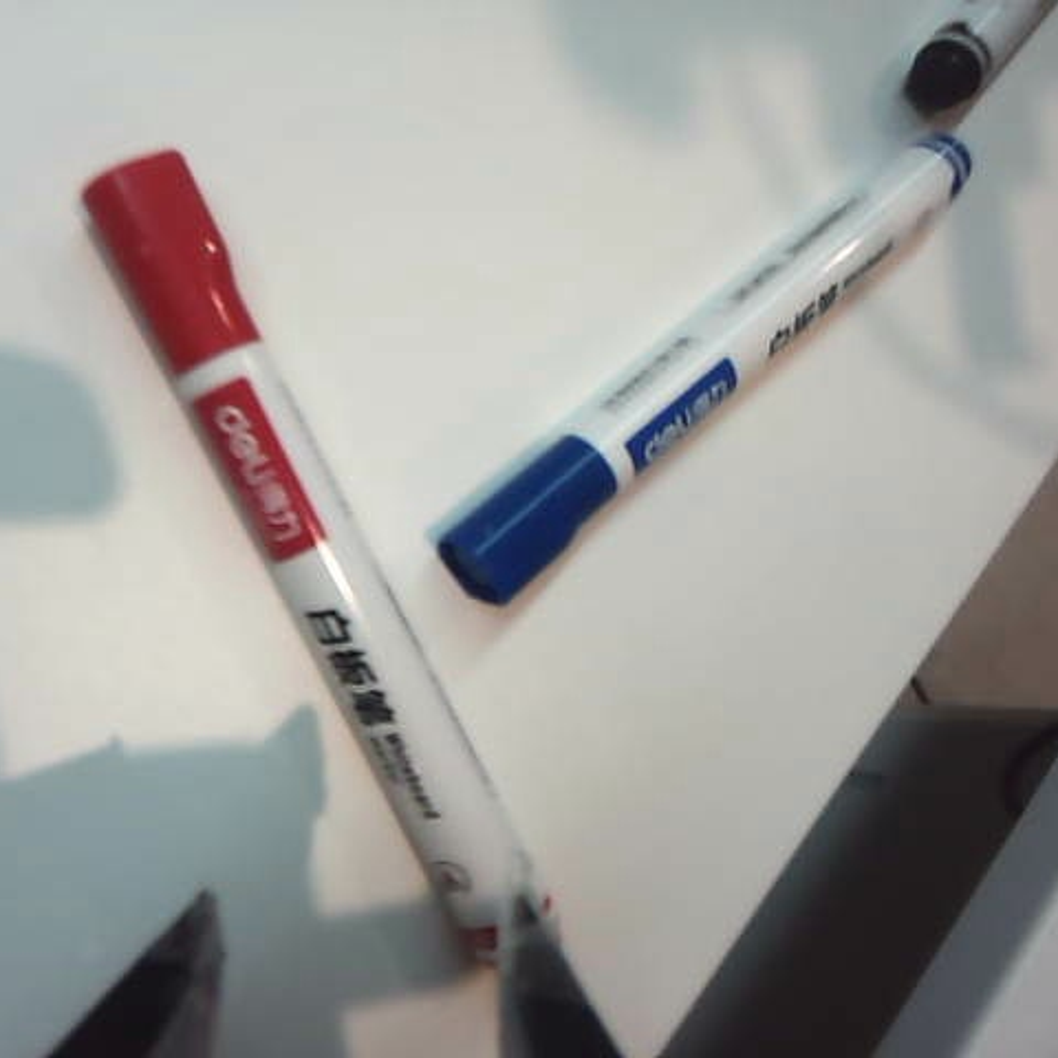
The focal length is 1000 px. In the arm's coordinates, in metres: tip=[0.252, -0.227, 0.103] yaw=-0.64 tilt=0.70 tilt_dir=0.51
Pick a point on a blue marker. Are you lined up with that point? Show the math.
Blue marker: at (497, 549)
Spot straight below the gripper: (255, 813)
Gap right in the image ≈ 0.036 m
Gap up in the image ≈ 0.044 m
Image right, in the arm's axes = (cos(yaw), sin(yaw)) = (cos(-0.64), sin(-0.64)) = (0.802, -0.597)
Image up, in the arm's axes = (-sin(yaw), cos(yaw)) = (0.597, 0.802)
Move = gap right · image right + gap up · image up = 0.036 · (0.802, -0.597) + 0.044 · (0.597, 0.802) = (0.055, 0.014) m
New position = tip + move = (0.252, -0.227) + (0.055, 0.014) = (0.307, -0.213) m
Length of the move = √(0.055² + 0.014²) = 0.057 m
Lined up (within 0.02 m)? 0.057 ≥ 0.02, so no
